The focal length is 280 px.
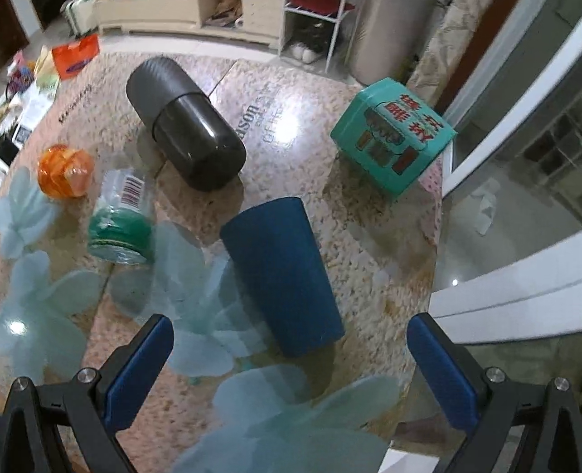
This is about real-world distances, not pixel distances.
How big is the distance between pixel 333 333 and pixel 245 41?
6.249 feet

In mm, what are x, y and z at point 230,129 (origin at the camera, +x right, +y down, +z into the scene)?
(-58, -102, 247)

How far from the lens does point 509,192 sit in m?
1.271

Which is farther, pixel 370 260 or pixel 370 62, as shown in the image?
pixel 370 62

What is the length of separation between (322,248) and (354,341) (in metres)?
0.097

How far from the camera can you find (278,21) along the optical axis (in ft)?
4.094

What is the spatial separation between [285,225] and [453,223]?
1.240 metres

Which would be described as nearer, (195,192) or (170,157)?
(170,157)

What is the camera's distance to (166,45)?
1464mm

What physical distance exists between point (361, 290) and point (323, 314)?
0.263ft

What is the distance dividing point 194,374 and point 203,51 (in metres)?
1.851

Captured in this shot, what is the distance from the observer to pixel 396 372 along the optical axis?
0.239 m

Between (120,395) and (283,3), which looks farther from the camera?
(283,3)

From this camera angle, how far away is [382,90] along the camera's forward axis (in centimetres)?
22.8

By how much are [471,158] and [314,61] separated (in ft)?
3.661

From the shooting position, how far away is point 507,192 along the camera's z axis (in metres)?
1.268

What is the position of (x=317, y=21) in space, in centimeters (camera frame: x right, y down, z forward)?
(15.5, -128.7, 129.7)

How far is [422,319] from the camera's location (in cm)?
10.2

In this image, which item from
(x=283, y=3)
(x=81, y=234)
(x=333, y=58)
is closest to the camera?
(x=81, y=234)

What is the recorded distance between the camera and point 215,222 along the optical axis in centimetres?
27.6

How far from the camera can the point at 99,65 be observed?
0.360 m

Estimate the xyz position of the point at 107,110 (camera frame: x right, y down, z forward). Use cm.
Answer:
(-27.6, -18.8, 32.0)

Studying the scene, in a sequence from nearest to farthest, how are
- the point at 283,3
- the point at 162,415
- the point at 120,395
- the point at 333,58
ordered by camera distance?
the point at 120,395 < the point at 162,415 < the point at 283,3 < the point at 333,58
